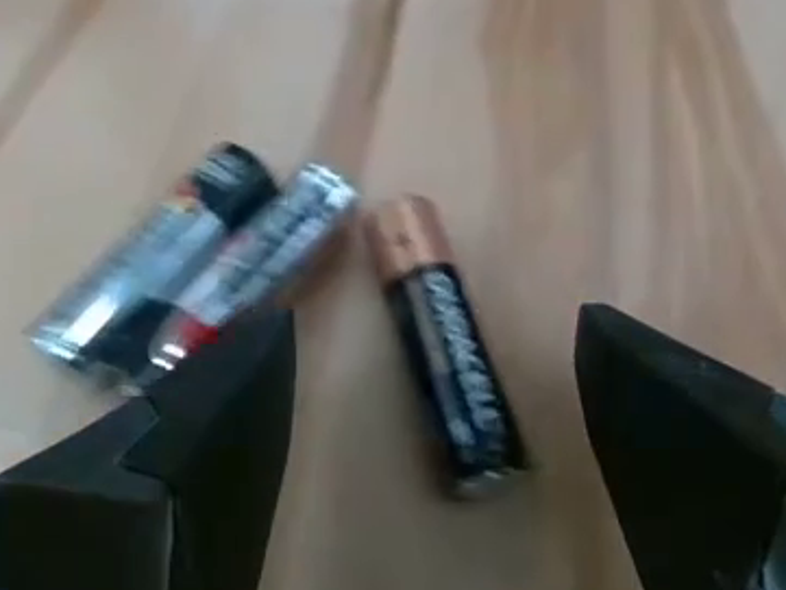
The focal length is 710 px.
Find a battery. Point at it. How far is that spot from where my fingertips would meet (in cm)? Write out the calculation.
Where the fingertips would meet: at (434, 338), depth: about 10.9 cm
Battery: at (423, 286), depth: about 11.5 cm
Forward = object depth - fingertip depth = 11.5 - 10.9 = 0.6 cm
Right of the fingertips: about -0.1 cm
Down from the fingertips: about -0.7 cm
Total distance = sqrt(forward^2 + right^2 + down^2) = sqrt(0.6^2 + (-0.1)^2 + (-0.7)^2) = 0.9 cm
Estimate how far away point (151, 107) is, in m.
0.156
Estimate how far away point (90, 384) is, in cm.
11.8
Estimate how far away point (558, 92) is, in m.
0.151
